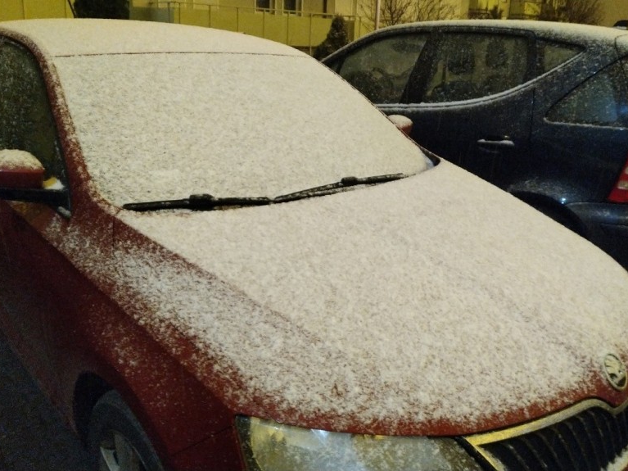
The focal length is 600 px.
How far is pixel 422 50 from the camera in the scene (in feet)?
14.2

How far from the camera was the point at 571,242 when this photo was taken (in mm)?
2162

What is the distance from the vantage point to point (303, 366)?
1.34 m

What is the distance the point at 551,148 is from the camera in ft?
11.3

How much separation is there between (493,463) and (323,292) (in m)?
0.57

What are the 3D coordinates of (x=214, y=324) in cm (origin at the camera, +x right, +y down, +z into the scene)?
(-24, 22, 144)

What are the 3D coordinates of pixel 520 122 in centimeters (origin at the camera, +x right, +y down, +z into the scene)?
(127, -69, 363)

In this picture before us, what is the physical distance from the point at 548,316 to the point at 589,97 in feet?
7.36

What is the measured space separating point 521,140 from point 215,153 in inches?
86.9

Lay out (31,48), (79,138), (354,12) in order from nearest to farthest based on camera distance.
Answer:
(79,138) < (31,48) < (354,12)

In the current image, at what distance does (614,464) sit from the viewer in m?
1.50

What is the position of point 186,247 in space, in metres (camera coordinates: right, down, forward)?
(-0.36, 0.03, 1.67)

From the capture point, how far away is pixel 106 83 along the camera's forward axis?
2.16 m

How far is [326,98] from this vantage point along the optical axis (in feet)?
8.83

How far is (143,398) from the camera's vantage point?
1473 mm

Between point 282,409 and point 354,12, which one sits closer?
point 282,409

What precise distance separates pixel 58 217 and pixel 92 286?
0.36 m

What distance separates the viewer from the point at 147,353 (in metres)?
1.49

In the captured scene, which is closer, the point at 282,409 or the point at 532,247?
the point at 282,409

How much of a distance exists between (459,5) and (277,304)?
28354mm

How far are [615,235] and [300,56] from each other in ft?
6.28

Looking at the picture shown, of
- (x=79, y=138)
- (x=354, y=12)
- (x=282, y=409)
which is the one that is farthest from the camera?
(x=354, y=12)

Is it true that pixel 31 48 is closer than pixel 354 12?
Yes
